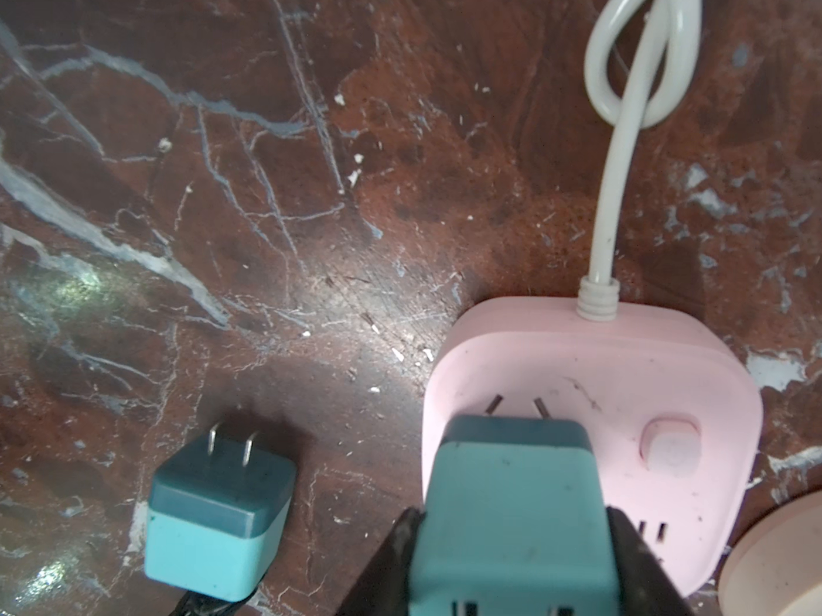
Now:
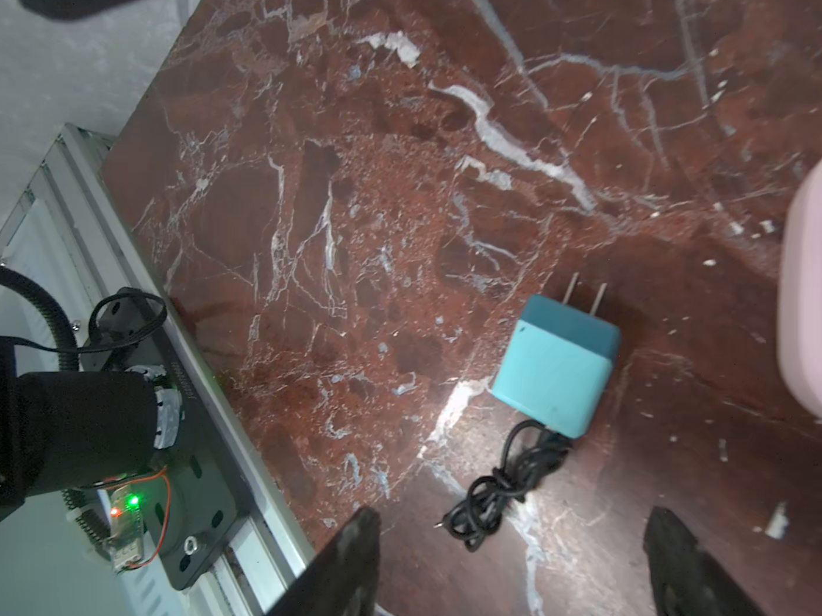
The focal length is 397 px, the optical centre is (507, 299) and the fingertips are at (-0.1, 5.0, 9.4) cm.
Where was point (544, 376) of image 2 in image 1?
[195, 561]
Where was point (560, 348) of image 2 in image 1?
[203, 536]
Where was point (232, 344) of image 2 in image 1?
out of view
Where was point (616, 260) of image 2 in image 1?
[273, 383]
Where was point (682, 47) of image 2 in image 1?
[292, 80]
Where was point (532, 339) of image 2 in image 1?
[170, 529]
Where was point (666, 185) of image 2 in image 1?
[312, 299]
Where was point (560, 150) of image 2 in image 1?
[154, 233]
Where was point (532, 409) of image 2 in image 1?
[191, 586]
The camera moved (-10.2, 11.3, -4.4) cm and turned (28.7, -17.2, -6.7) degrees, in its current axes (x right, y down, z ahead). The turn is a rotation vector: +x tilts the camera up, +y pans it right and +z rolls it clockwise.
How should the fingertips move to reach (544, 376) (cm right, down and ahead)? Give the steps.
In image 1: (195, 561)
Lens distortion: small
With the camera's turn undone = (195, 561) rotated by (-28.7, 17.2, 6.7) degrees = (195, 826)
Shift in y = 826 - 376 = 450 px
Pixels from centre = 826 - 299 = 527 px
Depth = (focal length * move down - pixels from centre * move ahead) / shift = (397 * 11.3 - 527 * (-4.4)) / 450 = (4486.1 - (-2318.8)) / 450 = 6804.9 / 450 = 15.1 cm
Right of the camera ≈ 1.4 cm
Down from the camera ≈ 2.7 cm
From the fingertips = (right, down, depth) - fingertips = (1.4, 2.7, 15.1) - (-0.1, 5.0, 9.4) = (1.5, -2.3, 5.7) cm
Between the fingers? no
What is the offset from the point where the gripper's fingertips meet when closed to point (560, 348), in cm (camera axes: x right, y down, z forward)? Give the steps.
In image 1: (203, 536)
Lens distortion: small
With the camera's turn undone = (203, 536) rotated by (-28.7, 17.2, 6.7) degrees = (219, 785)
Shift in y = 785 - 348 = 437 px
Pixels from centre = 785 - 299 = 486 px
Depth = (focal length * move down - pixels from centre * move ahead) / shift = (397 * 11.3 - 486 * (-4.4)) / 437 = (4486.1 - (-2138.4)) / 437 = 6624.5 / 437 = 15.2 cm
Right of the camera = (x - centre x) * depth / focal length = (560 - 507) * 15.2 / 397 = 2.0 cm
Down from the camera = (y - centre y) * depth / focal length = (348 - 299) * 15.2 / 397 = 1.9 cm
From the fingertips = (right, down, depth) - fingertips = (2.0, 1.9, 15.2) - (-0.1, 5.0, 9.4) = (2.1, -3.1, 5.8) cm
Between the fingers? no
